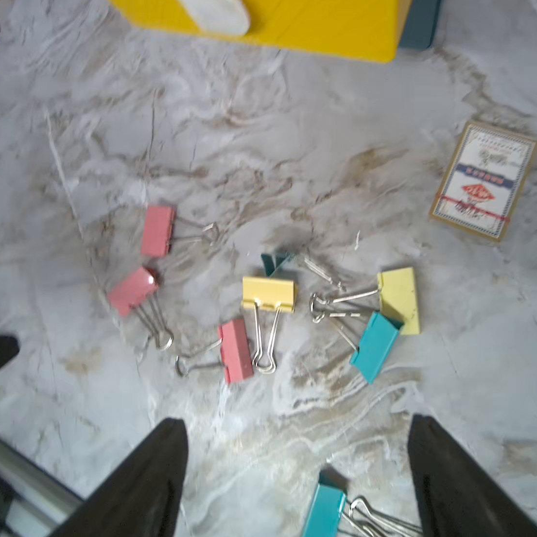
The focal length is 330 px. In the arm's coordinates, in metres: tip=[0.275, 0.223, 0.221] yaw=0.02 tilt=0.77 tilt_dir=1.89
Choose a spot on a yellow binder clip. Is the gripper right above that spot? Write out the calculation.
Yellow binder clip: at (265, 292)
Spot straight below the gripper: (363, 374)
Gap right in the image ~ -0.087 m
Gap up in the image ~ 0.064 m
Image right, in the arm's axes = (cos(yaw), sin(yaw)) = (cos(0.02), sin(0.02)) = (1.000, 0.020)
Image up, in the arm's axes = (-sin(yaw), cos(yaw)) = (-0.020, 1.000)
Move = gap right * image right + gap up * image up = -0.087 * (1.000, 0.020) + 0.064 * (-0.020, 1.000) = (-0.088, 0.062) m
New position = tip + move = (0.275, 0.223) + (-0.088, 0.062) = (0.187, 0.285) m
Length of the move = sqrt((-0.088)**2 + 0.062**2) = 0.108 m
Lined up (within 0.02 m)? 0.108 >= 0.02, so no
